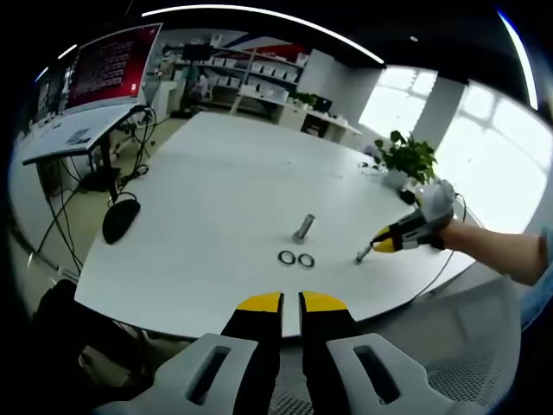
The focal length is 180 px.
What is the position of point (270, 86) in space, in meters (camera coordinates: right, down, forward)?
(-0.516, -3.525, 4.308)

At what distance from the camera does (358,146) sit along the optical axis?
3600mm

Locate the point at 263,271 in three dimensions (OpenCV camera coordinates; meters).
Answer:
(-0.044, 0.107, 0.309)

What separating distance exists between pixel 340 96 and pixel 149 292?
240.14 inches

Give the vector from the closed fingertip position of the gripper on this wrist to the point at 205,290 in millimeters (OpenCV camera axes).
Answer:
(-127, 73, 121)

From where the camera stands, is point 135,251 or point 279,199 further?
point 279,199

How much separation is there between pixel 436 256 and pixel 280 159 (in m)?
0.773

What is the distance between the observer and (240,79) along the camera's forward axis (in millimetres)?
4058

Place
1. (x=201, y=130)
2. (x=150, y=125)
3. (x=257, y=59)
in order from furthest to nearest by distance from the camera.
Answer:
(x=257, y=59) → (x=150, y=125) → (x=201, y=130)

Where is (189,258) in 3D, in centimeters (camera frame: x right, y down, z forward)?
(-16.9, 8.3, 27.4)

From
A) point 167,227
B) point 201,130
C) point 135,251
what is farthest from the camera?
point 201,130

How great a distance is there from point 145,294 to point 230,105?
5.441m

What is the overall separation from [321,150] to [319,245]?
0.750 m

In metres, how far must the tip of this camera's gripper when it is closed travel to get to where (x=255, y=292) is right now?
0.179

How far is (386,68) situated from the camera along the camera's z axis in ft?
9.497

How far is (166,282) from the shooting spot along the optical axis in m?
0.226

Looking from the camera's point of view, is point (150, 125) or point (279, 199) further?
point (150, 125)

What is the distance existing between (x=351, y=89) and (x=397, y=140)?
4779mm

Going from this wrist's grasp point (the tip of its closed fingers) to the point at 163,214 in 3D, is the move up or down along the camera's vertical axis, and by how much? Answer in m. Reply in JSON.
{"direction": "up", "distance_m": 0.041}

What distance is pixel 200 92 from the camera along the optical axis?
314.5 centimetres

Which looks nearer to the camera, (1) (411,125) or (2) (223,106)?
(1) (411,125)

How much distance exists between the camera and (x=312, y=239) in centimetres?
41.1

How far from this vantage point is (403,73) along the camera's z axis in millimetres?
2434

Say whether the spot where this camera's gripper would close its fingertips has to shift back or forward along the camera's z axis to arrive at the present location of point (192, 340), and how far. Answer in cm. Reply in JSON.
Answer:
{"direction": "forward", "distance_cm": 6.0}

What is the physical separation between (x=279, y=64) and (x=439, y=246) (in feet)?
18.293

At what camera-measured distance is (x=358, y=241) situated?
1.510ft

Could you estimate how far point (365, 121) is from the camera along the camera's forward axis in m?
3.660
